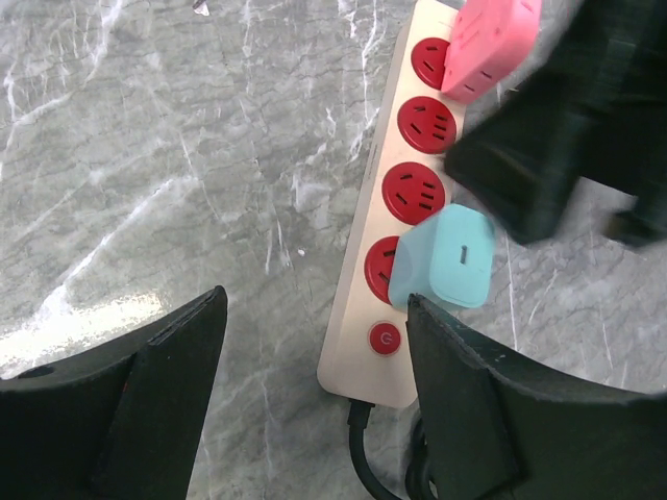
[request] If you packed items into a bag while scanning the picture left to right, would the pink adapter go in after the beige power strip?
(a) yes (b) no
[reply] (a) yes
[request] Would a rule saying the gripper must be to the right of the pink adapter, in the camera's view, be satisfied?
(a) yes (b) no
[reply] (b) no
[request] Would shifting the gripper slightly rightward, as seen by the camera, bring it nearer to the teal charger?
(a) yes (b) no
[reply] (a) yes
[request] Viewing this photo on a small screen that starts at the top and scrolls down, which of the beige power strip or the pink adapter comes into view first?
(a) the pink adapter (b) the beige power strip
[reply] (a) the pink adapter
